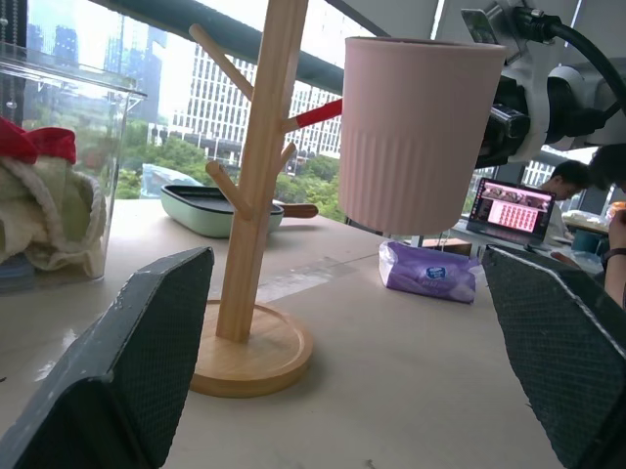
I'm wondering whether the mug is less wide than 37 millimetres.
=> no
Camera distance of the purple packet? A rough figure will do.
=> about 538 millimetres
